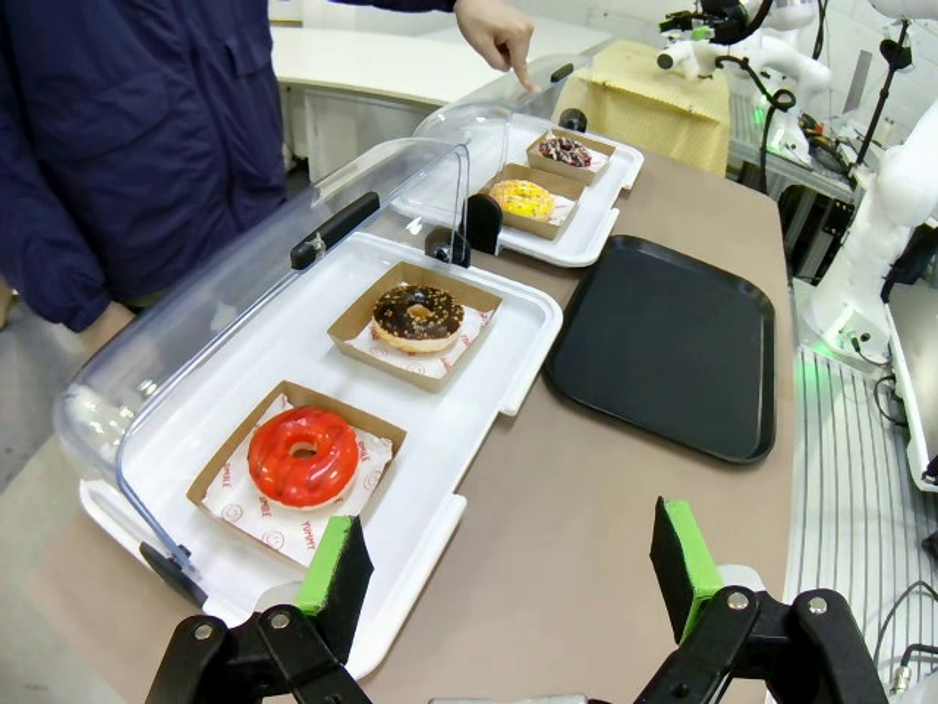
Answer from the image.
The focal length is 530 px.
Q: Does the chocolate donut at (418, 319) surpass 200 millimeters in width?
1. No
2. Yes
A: 1
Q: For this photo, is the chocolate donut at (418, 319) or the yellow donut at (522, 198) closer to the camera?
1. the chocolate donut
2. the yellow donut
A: 1
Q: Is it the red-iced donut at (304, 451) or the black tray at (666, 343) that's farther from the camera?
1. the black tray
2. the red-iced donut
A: 1
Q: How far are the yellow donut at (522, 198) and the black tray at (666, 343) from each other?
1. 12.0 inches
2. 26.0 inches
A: 1
